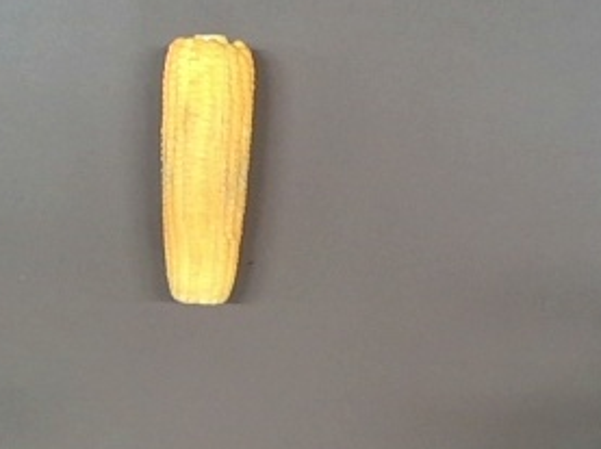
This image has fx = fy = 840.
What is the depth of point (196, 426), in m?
0.555
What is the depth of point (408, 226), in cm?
52.3
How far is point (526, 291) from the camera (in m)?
0.533
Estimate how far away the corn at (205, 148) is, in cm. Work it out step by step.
True size ≈ 15.2 cm
Endpoints: (200, 303), (210, 36)
Apparent size = √((210 − 200)² + (303 − 36)²) = 267 px
Distance = focal length × true size ÷ apparent size = 840 × 15.2 ÷ 267 = 47.8 cm
